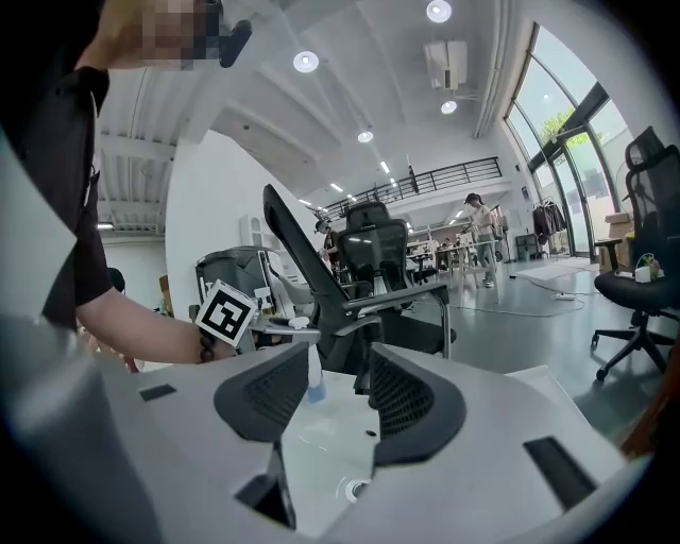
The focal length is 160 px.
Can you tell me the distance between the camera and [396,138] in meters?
4.914

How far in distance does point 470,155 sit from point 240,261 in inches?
278.21

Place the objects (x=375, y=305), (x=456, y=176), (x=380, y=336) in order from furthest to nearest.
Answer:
(x=456, y=176), (x=375, y=305), (x=380, y=336)

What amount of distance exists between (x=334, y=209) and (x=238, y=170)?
16.527 feet

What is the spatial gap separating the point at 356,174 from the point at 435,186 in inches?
128.15

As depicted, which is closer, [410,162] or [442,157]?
[442,157]

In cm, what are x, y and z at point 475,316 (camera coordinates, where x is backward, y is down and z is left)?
(-137.6, 52.3, -142.3)

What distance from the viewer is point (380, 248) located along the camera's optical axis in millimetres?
1068

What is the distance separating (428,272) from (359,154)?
566.3 cm

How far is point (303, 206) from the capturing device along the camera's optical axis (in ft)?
13.206

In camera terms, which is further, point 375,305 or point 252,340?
point 375,305

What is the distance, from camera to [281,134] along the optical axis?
468.9cm

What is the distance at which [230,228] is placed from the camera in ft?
7.107

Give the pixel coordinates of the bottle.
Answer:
(311, 377)

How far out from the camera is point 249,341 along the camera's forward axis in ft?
0.666

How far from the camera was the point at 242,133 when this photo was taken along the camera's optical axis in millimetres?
4036

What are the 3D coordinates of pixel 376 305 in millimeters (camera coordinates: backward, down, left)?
(-356, 88, -80)

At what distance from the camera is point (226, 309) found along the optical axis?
0.604ft
